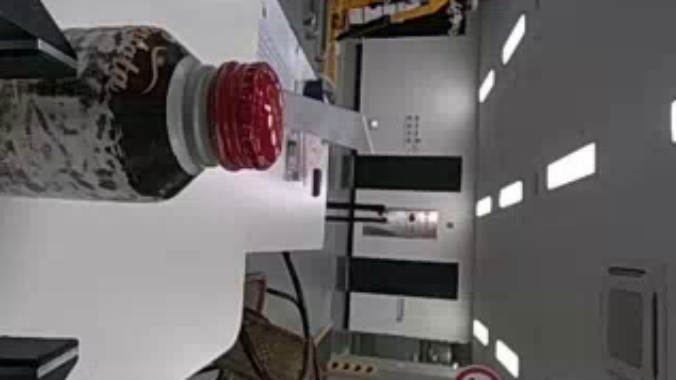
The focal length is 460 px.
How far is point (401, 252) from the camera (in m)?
8.231
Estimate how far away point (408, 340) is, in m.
8.066
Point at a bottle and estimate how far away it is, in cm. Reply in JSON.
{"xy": [109, 135], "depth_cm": 14.7}
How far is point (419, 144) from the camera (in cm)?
815.5
